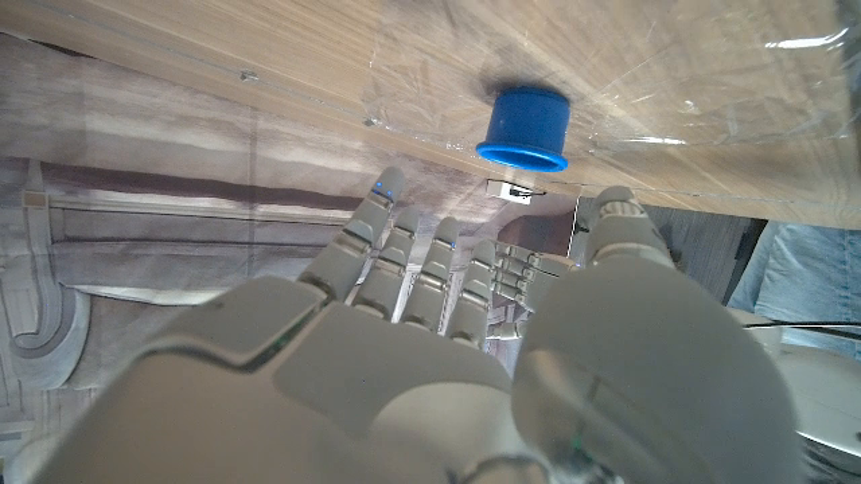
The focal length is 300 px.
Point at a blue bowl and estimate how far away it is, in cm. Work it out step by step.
Position in the image: (525, 143)
Endpoints: (491, 121), (564, 135)
Size in pixels = √((564 − 491)² + (135 − 121)²) = 74 px
True size ≈ 5.8 cm
Depth = focal length × true size / size in pixels = 300 × 5.8 / 74 = 23.5 cm
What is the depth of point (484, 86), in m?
0.253
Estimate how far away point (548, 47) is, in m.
0.175
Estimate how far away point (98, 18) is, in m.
0.300
